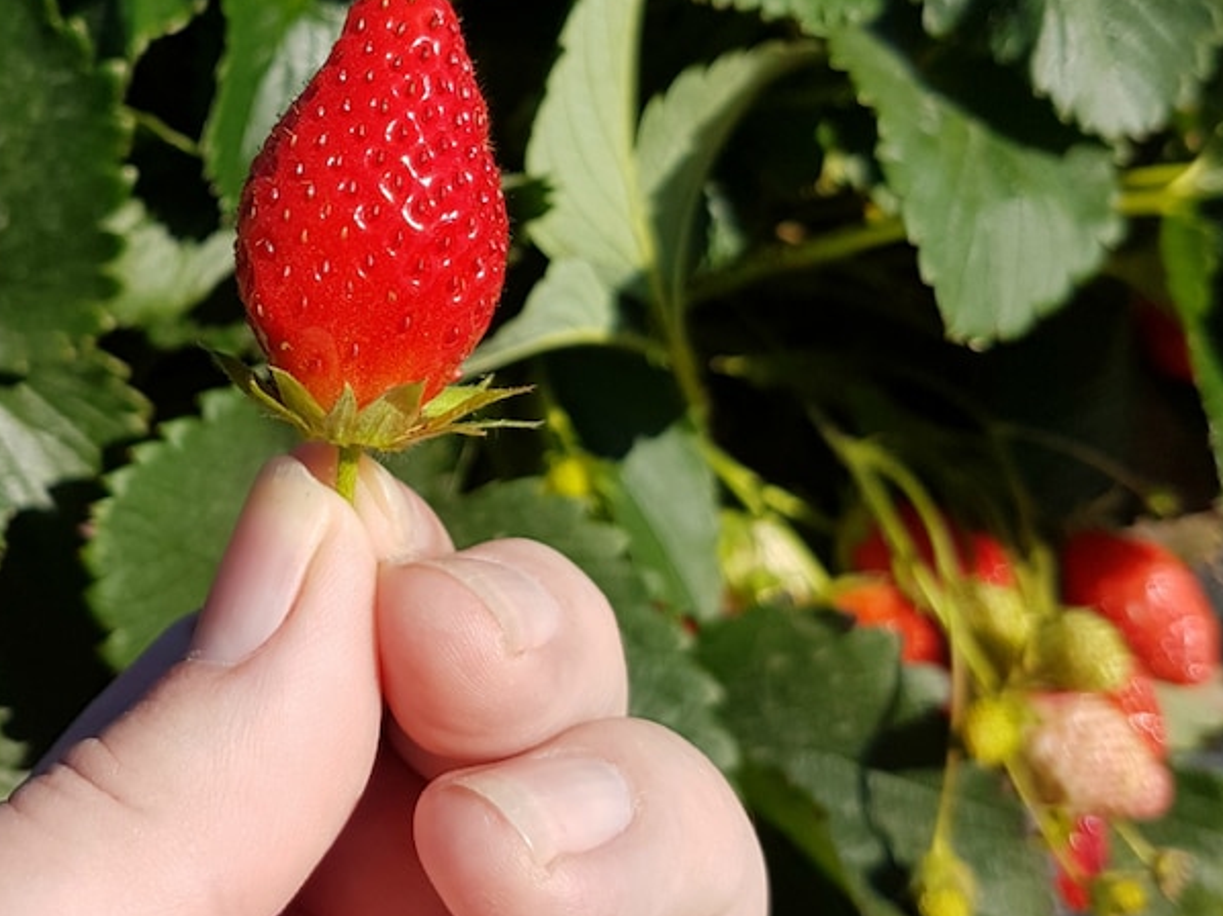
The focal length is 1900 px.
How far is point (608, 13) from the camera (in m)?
0.260
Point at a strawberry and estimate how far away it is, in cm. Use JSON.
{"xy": [375, 213], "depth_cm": 17.0}
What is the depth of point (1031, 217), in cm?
27.2
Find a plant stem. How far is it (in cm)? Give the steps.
Location: (802, 256)
Opposite edges: (694, 291), (902, 225)
Size in pixels = √((902 − 694)² + (291 − 225)²) = 218 px
Physical size ≈ 3.6 cm
Distance from the camera = focal length × physical size / size in pixels = 1900 × 3.6 / 218 = 31.4 cm
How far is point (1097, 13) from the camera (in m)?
0.268
